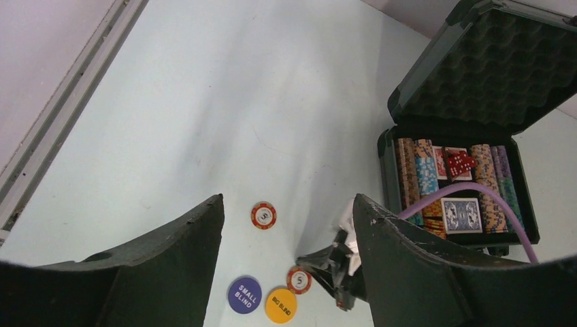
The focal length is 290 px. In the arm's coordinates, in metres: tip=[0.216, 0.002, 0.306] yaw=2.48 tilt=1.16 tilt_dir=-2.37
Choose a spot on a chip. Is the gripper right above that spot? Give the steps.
Chip: at (263, 214)
Where the gripper would land: (228, 230)
Offset right in the image ≈ 0.053 m
Offset up in the image ≈ 0.025 m
Image right, in the arm's axes = (cos(yaw), sin(yaw)) = (cos(2.48), sin(2.48)) = (-0.789, 0.614)
Image up, in the arm's axes = (-sin(yaw), cos(yaw)) = (-0.614, -0.789)
Move = offset right × image right + offset up × image up = 0.053 × (-0.789, 0.614) + 0.025 × (-0.614, -0.789) = (-0.057, 0.013) m
Goal = tip + move = (0.216, 0.002) + (-0.057, 0.013) = (0.159, 0.015) m
Length of the move = √((-0.057)² + 0.013²) = 0.058 m
Lined up (within 0.02 m)? 0.058 ≥ 0.02, so no
